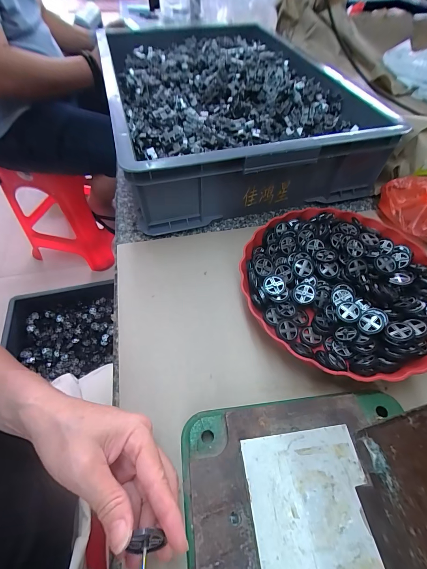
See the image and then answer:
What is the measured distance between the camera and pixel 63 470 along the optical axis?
0.186 meters

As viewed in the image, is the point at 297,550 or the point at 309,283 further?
the point at 309,283

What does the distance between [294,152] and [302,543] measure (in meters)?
0.403

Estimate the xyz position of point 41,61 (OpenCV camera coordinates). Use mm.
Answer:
(-439, -569, 716)

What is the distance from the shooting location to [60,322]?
1.072m

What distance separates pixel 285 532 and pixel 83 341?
3.246ft

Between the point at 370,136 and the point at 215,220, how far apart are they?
0.249m

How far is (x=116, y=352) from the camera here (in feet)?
1.088

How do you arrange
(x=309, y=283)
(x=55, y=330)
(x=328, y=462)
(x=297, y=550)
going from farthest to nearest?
(x=55, y=330)
(x=309, y=283)
(x=328, y=462)
(x=297, y=550)

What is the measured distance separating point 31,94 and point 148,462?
949mm

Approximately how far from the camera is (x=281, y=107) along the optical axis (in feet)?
1.584

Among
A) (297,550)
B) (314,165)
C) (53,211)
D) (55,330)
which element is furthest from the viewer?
(53,211)

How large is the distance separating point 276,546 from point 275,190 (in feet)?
1.386

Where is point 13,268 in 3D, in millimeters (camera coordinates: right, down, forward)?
(-1298, -101, 1824)

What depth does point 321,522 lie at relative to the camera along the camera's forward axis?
204mm

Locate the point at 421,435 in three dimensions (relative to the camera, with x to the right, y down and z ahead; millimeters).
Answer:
(55, 40, 75)

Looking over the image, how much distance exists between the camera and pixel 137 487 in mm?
220

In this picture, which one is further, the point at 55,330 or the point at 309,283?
the point at 55,330

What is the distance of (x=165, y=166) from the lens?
34.1cm

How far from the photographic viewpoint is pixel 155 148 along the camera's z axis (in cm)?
45.6

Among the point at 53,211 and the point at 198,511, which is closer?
the point at 198,511

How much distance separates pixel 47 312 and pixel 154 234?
2.880ft

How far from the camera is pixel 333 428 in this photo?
0.241 metres
